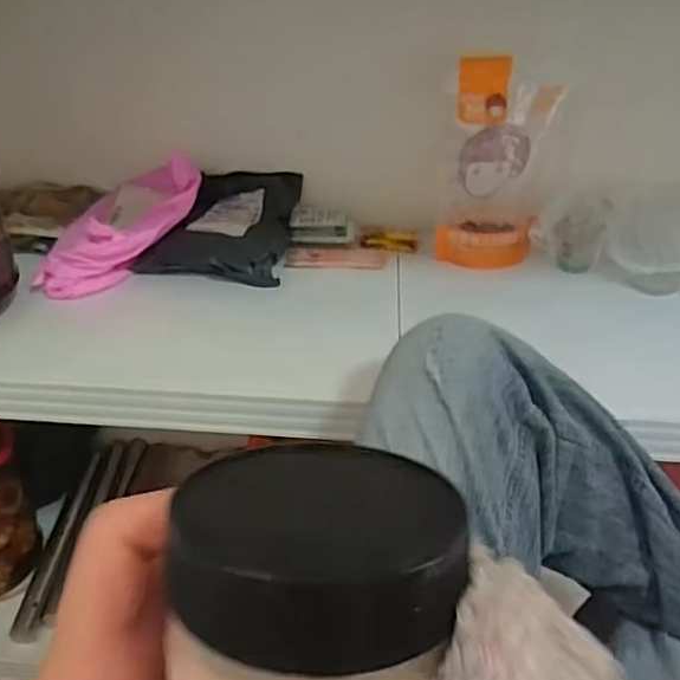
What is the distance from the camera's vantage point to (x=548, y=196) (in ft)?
2.837

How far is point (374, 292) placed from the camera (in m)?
0.807

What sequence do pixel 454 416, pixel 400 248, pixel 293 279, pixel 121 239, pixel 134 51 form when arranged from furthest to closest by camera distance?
1. pixel 134 51
2. pixel 400 248
3. pixel 293 279
4. pixel 121 239
5. pixel 454 416

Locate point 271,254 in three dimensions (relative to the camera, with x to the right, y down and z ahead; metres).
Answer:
(-0.084, -0.104, 0.820)

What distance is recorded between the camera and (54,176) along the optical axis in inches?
44.96

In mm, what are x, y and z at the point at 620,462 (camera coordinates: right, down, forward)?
(227, 100, 539)

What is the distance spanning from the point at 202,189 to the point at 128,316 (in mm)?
243

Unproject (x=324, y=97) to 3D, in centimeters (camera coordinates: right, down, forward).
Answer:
(-2.7, -43.3, 120.3)

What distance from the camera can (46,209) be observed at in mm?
873

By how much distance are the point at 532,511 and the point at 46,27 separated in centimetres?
98.3

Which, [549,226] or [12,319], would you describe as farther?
[549,226]

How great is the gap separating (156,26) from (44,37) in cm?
17.3

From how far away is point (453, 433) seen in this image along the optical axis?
1.585 feet

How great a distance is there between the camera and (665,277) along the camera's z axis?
2.686ft

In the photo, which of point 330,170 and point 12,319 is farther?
point 330,170

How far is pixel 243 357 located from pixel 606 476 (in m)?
0.422

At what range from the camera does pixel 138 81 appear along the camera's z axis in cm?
113.2

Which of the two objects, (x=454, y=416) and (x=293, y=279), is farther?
(x=293, y=279)

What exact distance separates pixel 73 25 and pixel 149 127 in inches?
7.78

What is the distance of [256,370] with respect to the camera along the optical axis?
78.3 centimetres

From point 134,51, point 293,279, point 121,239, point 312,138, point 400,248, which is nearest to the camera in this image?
point 121,239

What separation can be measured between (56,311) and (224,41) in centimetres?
61.3

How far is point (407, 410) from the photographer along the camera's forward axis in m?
0.498
